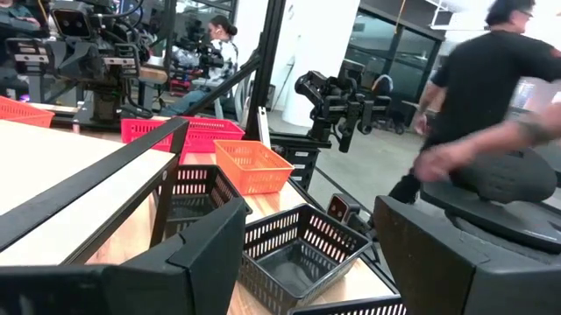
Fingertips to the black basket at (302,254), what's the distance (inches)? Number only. 12.6
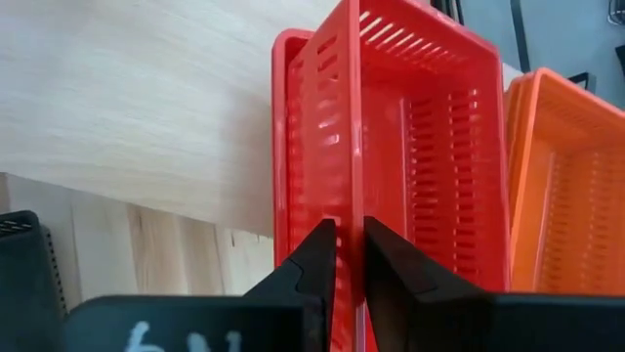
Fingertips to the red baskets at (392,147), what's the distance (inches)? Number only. 4.3
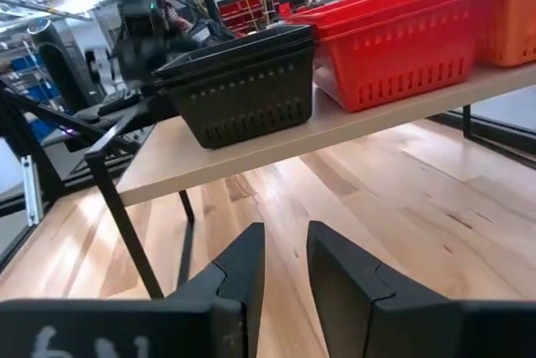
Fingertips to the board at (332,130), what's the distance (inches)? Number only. 5.5
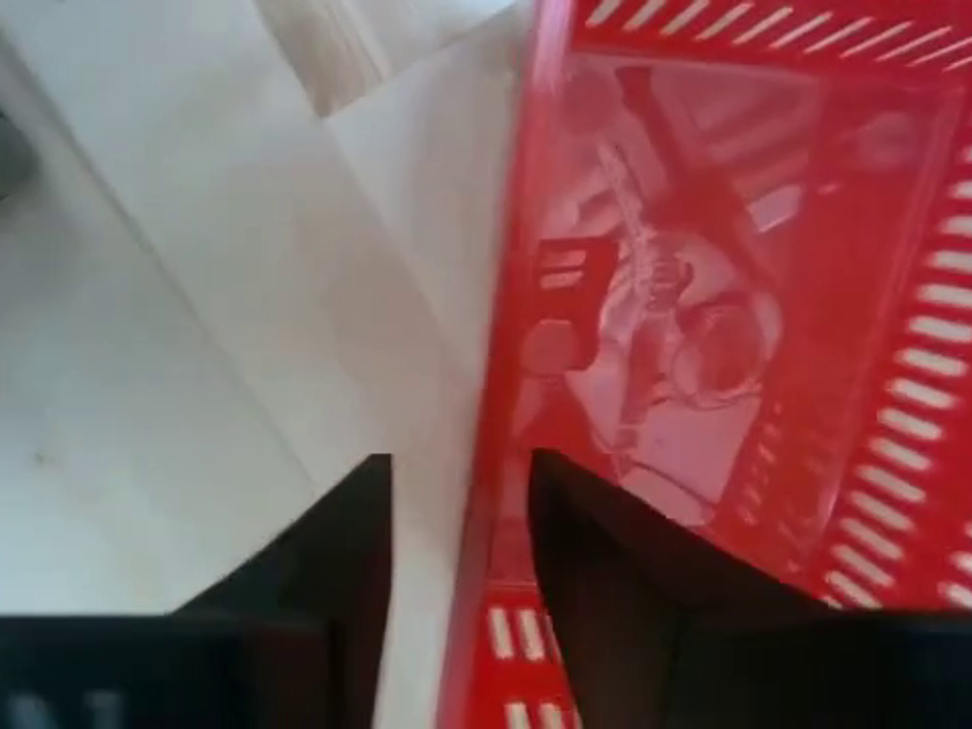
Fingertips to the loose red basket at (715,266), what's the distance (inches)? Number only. 3.4
